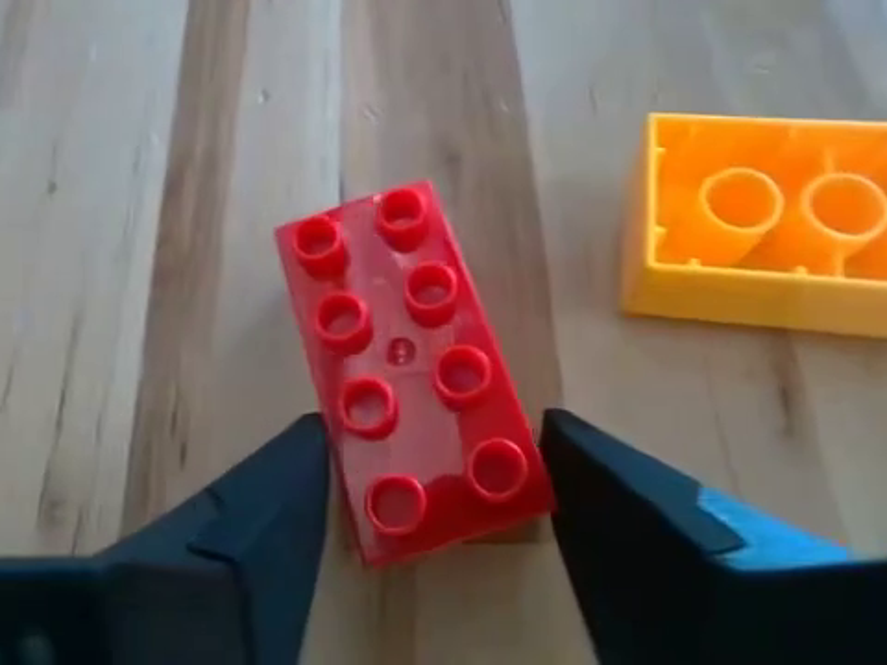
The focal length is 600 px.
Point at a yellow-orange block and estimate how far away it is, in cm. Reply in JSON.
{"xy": [799, 218], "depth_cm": 10.0}
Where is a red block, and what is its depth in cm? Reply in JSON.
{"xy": [437, 459], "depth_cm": 9.3}
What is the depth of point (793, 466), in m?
0.106
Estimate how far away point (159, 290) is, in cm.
13.6
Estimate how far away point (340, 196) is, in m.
0.139
